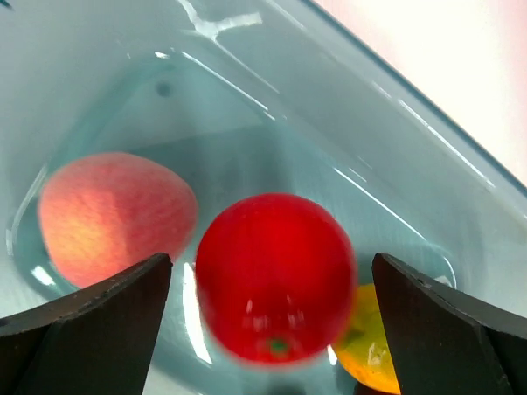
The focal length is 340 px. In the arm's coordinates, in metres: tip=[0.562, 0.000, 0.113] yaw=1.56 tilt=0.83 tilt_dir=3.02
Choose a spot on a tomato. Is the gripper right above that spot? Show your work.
Tomato: pixel (276, 266)
Spot straight below the gripper: (271, 259)
Gap right in the image ~ 0.002 m
Gap up in the image ~ -0.003 m
Image right, in the arm's axes = (cos(yaw), sin(yaw)) = (cos(1.56), sin(1.56)) = (0.011, 1.000)
Image up, in the arm's axes = (-sin(yaw), cos(yaw)) = (-1.000, 0.011)
Move = gap right * image right + gap up * image up = 0.002 * (0.011, 1.000) + (-0.003) * (-1.000, 0.011) = (0.003, 0.002) m
Goal = tip + move = (0.562, 0.000) + (0.003, 0.002) = (0.565, 0.002) m
Distance to move = sqrt(0.003**2 + 0.002**2) = 0.004 m
Lined up (within 0.02 m)? 0.004 < 0.02, so yes
